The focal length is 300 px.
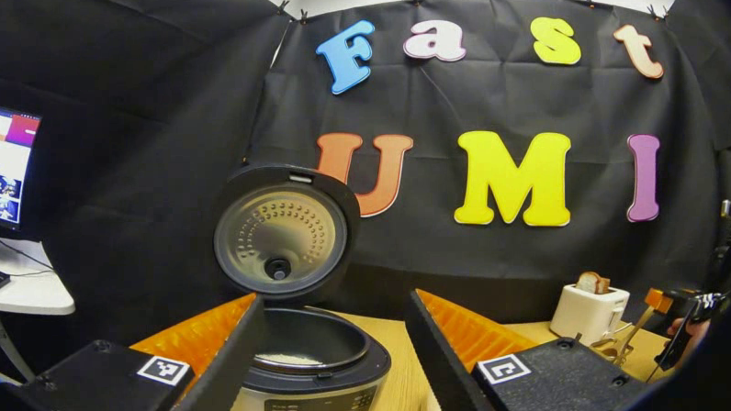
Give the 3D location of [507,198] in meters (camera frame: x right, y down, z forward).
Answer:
(0.377, -0.011, 0.709)

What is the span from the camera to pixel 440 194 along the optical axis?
0.78 meters

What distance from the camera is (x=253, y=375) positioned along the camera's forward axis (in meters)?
0.24

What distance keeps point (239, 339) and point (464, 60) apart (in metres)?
0.99

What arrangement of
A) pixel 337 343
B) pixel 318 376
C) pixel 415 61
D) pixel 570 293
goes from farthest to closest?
pixel 415 61 > pixel 570 293 > pixel 337 343 > pixel 318 376

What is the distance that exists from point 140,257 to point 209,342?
874mm

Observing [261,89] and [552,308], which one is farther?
[261,89]

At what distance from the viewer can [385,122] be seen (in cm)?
88.0

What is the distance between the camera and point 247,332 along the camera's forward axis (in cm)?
11.3

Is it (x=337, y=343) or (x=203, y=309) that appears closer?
(x=337, y=343)

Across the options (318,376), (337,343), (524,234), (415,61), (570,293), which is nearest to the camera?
(318,376)

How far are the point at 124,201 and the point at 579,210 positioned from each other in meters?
1.31

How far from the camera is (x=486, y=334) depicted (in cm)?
10.2

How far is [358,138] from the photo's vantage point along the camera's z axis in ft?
2.96

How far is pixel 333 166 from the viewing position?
0.92m

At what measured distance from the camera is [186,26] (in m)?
0.66

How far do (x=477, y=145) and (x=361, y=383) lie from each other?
0.71 meters

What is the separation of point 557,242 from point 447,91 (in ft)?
1.97

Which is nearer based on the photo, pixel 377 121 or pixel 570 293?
pixel 570 293

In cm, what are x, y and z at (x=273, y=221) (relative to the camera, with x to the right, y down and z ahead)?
(-12.6, 2.7, 38.4)

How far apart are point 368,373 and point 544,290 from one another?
63.8 centimetres

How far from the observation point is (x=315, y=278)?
44.2 centimetres

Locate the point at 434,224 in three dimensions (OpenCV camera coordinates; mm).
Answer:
(188, 60, 773)
